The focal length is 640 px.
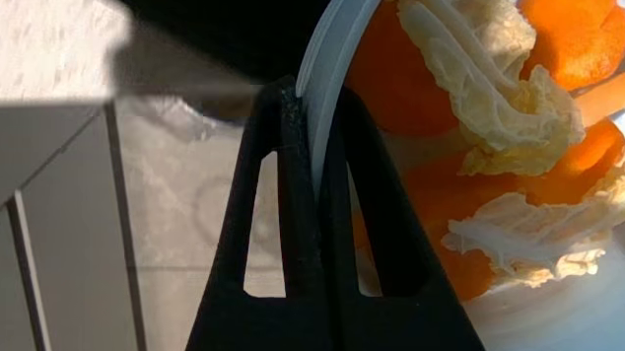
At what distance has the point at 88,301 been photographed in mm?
927

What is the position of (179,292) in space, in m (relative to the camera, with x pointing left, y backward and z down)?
(0.263, -1.249, 0.229)

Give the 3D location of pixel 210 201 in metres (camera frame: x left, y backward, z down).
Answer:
(0.191, -1.169, 0.048)

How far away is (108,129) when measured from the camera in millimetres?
1109

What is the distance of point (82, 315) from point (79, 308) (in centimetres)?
1.5

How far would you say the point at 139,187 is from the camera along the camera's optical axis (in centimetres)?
115.9

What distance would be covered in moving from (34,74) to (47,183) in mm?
598

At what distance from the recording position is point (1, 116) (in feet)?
2.141

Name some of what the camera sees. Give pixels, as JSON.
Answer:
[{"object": "scraps", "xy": [506, 135]}]

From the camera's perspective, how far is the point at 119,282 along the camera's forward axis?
1.077 m

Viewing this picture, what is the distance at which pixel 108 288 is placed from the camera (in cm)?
101.9

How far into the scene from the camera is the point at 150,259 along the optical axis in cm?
122.1

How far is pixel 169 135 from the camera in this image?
1111mm
